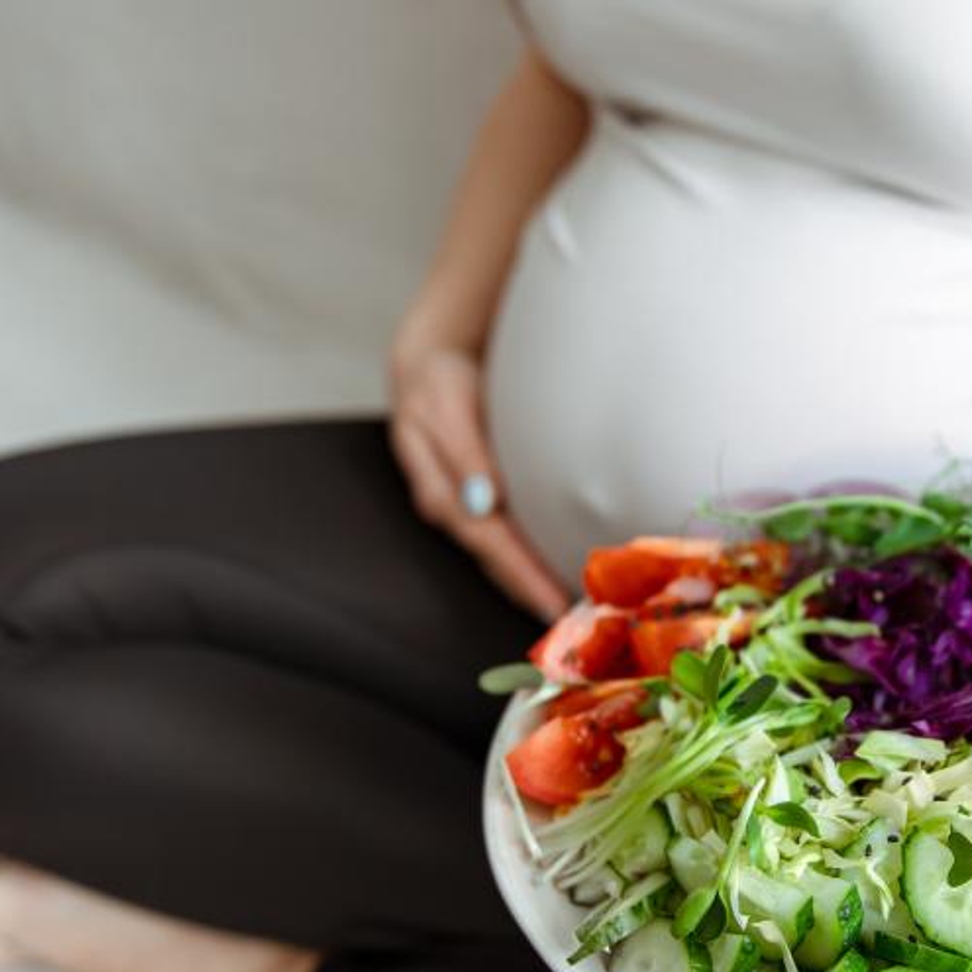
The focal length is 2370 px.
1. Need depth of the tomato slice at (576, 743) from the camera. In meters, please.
0.646
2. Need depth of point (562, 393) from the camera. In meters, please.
0.840
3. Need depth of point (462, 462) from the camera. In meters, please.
0.907
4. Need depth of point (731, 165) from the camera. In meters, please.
0.828
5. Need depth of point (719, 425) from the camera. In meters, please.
0.801
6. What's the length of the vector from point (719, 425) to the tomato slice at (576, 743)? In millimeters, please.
184
